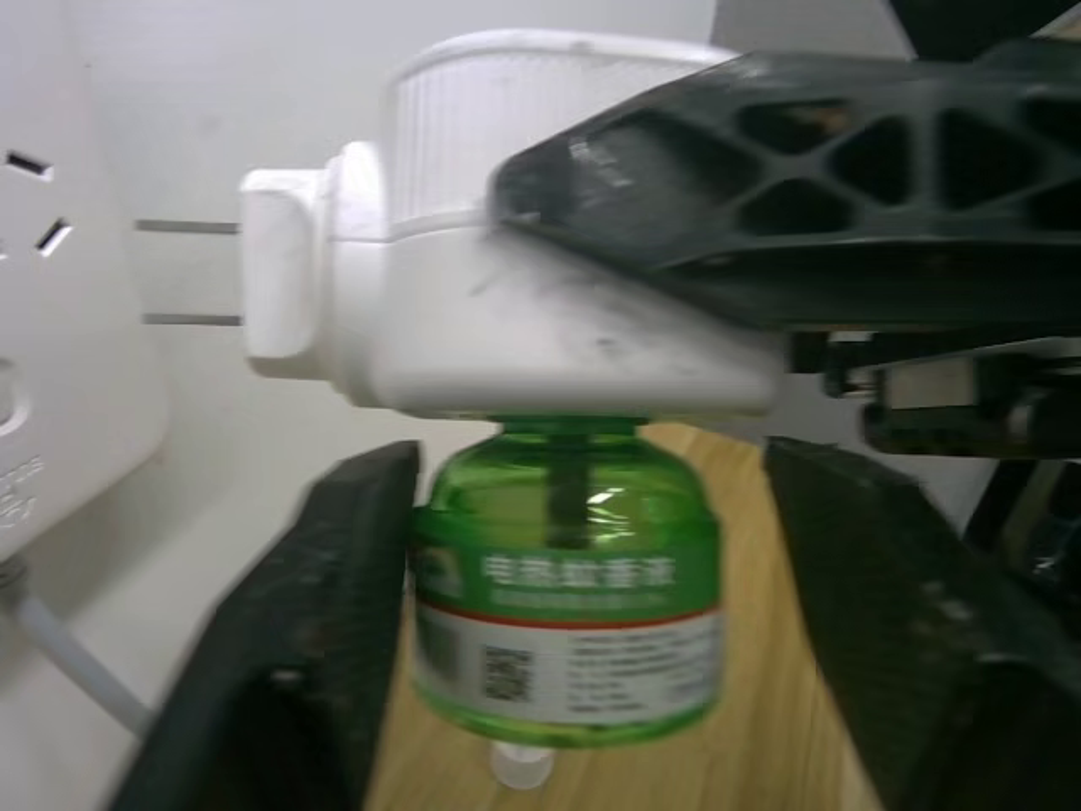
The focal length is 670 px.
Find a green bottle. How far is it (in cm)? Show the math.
Location: (568, 539)
Opposite edges: (414, 582), (718, 582)
Apparent size = 718 − 414 = 304 px
Real size ≈ 3.9 cm
Depth = focal length × real size ÷ apparent size = 670 × 3.9 ÷ 304 = 8.6 cm
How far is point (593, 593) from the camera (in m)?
0.078
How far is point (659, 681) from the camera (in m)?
0.080
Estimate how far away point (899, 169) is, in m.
0.062
